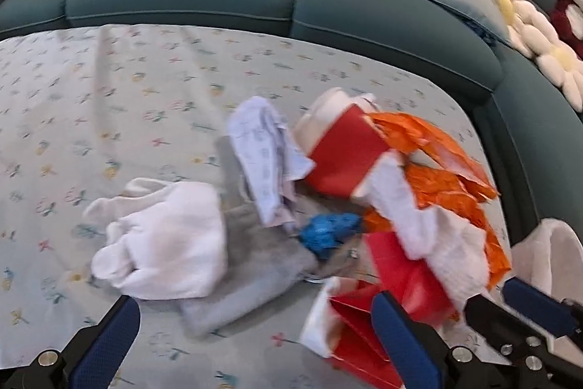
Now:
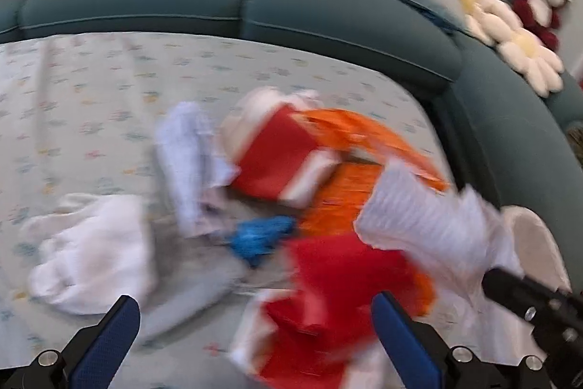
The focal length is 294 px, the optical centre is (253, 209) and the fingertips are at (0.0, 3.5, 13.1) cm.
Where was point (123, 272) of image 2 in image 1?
[198, 258]
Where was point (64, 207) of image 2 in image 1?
[131, 191]
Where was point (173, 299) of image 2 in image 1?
[243, 288]
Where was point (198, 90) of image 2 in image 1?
[262, 86]
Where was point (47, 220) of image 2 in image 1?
[112, 203]
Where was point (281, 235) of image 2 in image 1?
[347, 230]
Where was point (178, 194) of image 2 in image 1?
[252, 185]
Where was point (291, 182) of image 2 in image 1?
[363, 180]
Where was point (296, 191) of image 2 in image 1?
[365, 189]
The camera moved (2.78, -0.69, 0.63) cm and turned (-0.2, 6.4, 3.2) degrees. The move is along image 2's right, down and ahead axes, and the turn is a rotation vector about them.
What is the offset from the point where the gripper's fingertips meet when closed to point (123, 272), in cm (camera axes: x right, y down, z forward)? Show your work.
In image 1: (198, 258)
Lens distortion: too large to triangulate
Estimated depth ≈ 17.1 cm
Right of the camera ≈ -8.2 cm
Down from the camera ≈ 4.0 cm
From the fingertips = (right, down, depth) − fingertips = (-8.2, 4.0, 17.1) − (0.0, 3.5, 13.1) = (-8.2, 0.5, 4.0) cm
Would closing now pinch that exact spot? no
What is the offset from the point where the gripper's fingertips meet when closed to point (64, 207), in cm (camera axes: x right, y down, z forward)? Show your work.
In image 1: (131, 191)
Lens distortion: too large to triangulate
Estimated depth ≈ 19.2 cm
Right of the camera ≈ -14.5 cm
Down from the camera ≈ -0.2 cm
From the fingertips = (right, down, depth) − fingertips = (-14.5, -0.2, 19.2) − (0.0, 3.5, 13.1) = (-14.5, -3.7, 6.1) cm
Would closing now pinch that exact spot? no
